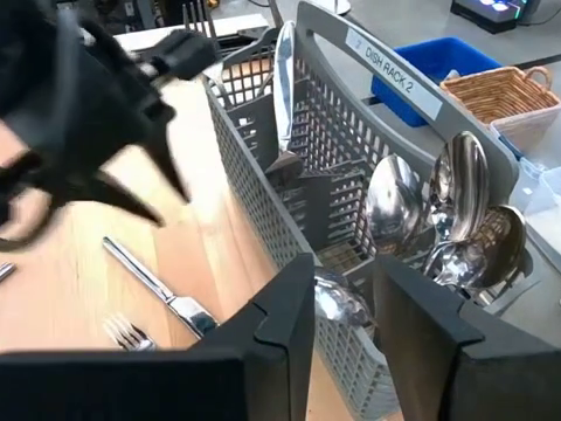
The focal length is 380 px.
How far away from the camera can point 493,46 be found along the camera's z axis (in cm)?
239.2

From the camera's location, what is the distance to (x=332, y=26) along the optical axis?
27.9 centimetres

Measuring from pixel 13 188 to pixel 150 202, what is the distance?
22.2 cm

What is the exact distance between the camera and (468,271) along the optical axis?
18.8 cm

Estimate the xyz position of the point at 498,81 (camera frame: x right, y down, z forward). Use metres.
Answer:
(1.052, -0.624, 1.750)

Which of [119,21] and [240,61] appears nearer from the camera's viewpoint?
[240,61]

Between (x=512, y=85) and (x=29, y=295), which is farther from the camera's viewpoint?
(x=512, y=85)

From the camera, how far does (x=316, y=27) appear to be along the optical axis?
298 mm

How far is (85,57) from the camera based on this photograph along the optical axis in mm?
186

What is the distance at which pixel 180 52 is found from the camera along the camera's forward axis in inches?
9.48

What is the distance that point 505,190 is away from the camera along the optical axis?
0.177 m

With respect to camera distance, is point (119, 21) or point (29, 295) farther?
point (119, 21)

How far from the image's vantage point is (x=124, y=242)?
408 millimetres

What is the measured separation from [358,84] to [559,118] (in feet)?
3.352

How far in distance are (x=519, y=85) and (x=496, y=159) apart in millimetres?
1938

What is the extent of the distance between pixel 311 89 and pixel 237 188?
5.04 inches

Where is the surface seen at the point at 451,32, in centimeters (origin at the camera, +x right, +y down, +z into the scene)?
(119.0, -124.0, 254.0)
